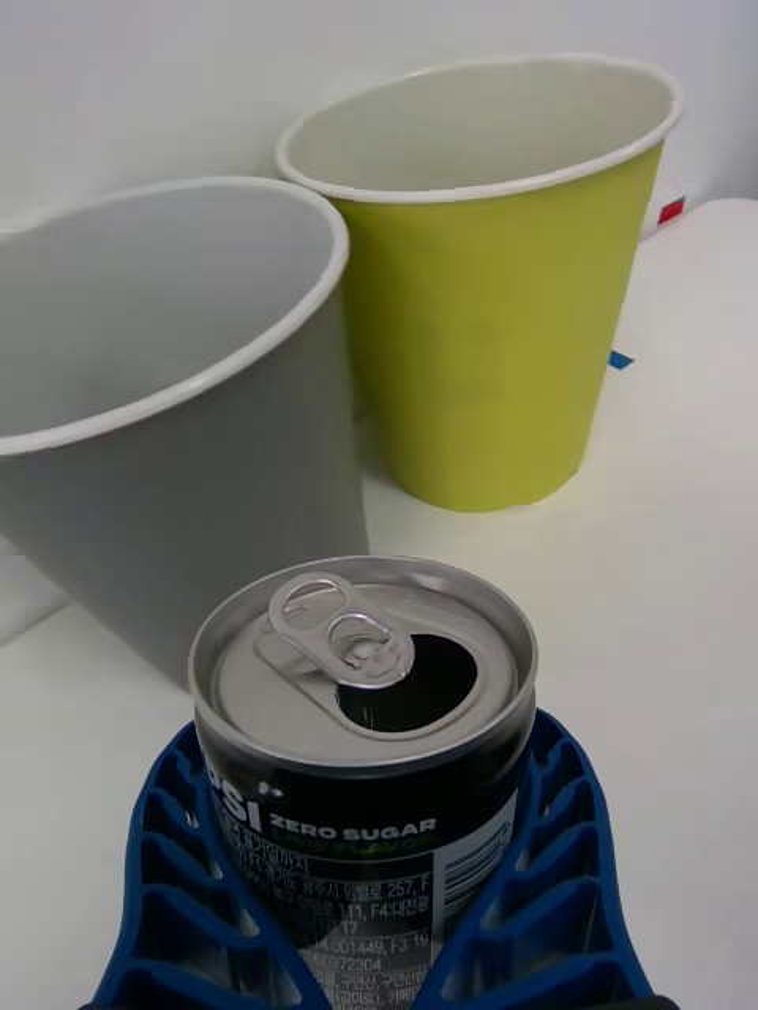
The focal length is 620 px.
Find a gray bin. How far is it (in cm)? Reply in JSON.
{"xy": [176, 475], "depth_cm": 22.4}
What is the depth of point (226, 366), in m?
0.201
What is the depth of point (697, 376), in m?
0.505
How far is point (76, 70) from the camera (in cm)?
29.8
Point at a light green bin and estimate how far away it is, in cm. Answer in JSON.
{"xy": [498, 302], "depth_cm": 30.6}
